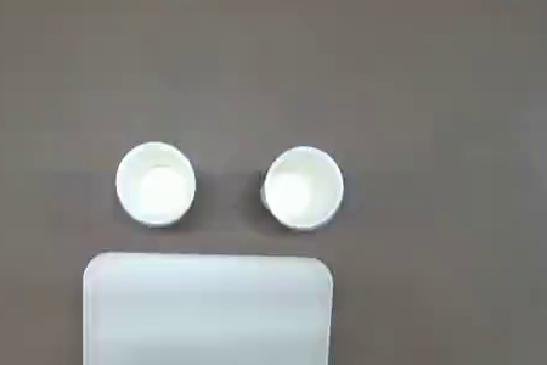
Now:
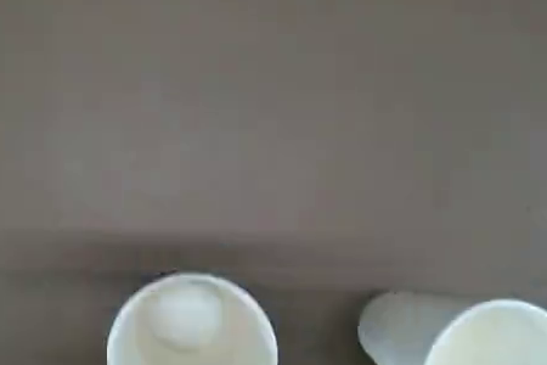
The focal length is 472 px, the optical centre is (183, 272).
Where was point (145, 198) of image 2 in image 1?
[135, 126]
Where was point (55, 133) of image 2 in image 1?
[84, 93]
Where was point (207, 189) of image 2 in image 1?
[169, 119]
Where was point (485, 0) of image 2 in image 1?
[317, 3]
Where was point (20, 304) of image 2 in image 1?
[70, 190]
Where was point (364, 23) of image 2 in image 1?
[249, 21]
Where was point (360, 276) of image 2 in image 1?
[259, 163]
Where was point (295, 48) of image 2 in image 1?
[212, 37]
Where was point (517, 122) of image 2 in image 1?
[342, 69]
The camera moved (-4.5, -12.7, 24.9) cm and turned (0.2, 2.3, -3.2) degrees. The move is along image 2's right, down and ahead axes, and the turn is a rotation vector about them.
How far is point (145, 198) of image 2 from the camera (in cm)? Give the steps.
In image 1: (135, 126)
Lens distortion: small
With the camera's turn undone = (135, 126) rotated by (-0.2, -2.3, 3.2) degrees = (124, 124)
Parallax in y = 124 − 198 = -74 px
Pixels from centre = 124 − 272 = -148 px
Depth = (focal length × move down − pixels from centre × move ahead) / parallax = (472 × (-12.7) − (-148) × 24.9) / (-74) = (-5994.4 − (-3685.2)) / (-74) = -2309.2 / (-74) = 31.2 cm
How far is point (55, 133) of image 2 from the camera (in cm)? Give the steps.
In image 1: (84, 93)
Lens distortion: small
With the camera's turn undone = (84, 93) rotated by (-0.2, -2.3, 3.2) degrees = (74, 87)
Parallax in y = 87 − 133 = -46 px
Pixels from centre = 87 − 272 = -185 px
Depth = (focal length × move down − pixels from centre × move ahead) / parallax = (472 × (-12.7) − (-185) × 24.9) / (-46) = (-5994.4 − (-4606.5)) / (-46) = -1387.9 / (-46) = 30.2 cm
